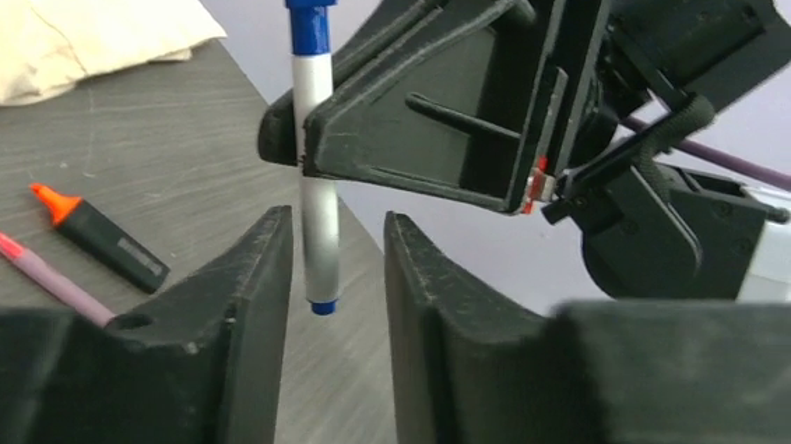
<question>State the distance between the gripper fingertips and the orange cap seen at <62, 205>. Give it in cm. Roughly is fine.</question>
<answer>25 cm.</answer>
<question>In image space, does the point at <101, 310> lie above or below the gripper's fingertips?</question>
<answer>Below.</answer>
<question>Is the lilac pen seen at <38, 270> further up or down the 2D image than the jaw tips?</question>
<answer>Down.</answer>
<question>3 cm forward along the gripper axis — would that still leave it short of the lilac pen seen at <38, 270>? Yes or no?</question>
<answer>Yes.</answer>
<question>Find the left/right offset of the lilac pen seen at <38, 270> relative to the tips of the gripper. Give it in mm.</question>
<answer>167 mm left.</answer>
